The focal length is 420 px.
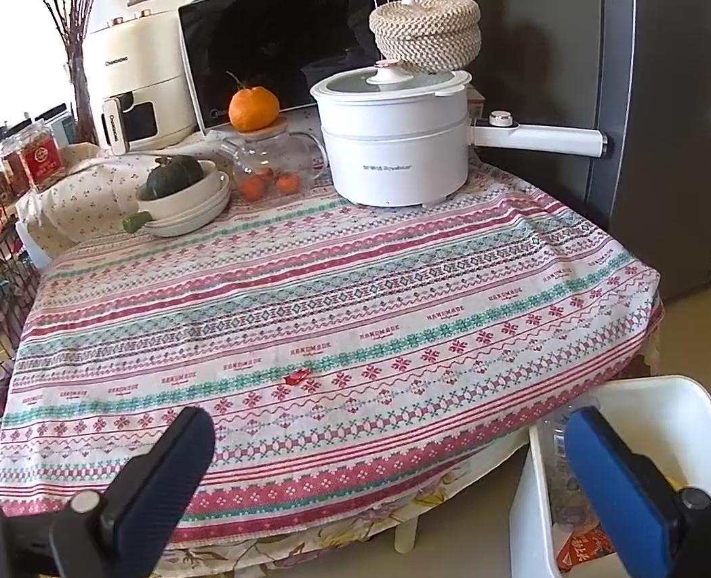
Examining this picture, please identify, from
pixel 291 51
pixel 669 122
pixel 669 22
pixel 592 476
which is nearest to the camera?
pixel 592 476

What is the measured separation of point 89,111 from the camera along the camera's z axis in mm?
742

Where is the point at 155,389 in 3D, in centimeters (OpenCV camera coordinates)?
(-20.7, 10.2, 38.5)

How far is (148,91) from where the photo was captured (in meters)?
0.686

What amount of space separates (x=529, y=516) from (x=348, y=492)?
20.3 cm

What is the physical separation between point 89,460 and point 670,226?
0.913m

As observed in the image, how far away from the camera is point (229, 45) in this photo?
59.6cm

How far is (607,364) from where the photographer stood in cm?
34.0

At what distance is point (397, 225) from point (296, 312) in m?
0.200

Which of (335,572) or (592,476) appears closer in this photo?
(592,476)

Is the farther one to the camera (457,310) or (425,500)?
(457,310)

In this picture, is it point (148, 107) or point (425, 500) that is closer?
point (425, 500)

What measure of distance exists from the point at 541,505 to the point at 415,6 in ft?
2.080

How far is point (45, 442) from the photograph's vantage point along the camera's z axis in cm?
32.7

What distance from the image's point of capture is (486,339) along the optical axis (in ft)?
1.259

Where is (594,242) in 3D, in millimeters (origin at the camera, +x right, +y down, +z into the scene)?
(303, -61, 467)

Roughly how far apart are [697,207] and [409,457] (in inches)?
28.29

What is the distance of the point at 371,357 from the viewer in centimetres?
39.1

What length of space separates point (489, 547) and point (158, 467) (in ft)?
1.852

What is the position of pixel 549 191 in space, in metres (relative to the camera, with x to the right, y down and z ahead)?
(0.369, -0.190, 0.725)

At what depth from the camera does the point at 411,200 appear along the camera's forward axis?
57.4cm

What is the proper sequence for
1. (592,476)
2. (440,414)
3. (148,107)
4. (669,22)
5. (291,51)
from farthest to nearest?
1. (148,107)
2. (291,51)
3. (669,22)
4. (440,414)
5. (592,476)

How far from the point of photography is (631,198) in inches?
21.17
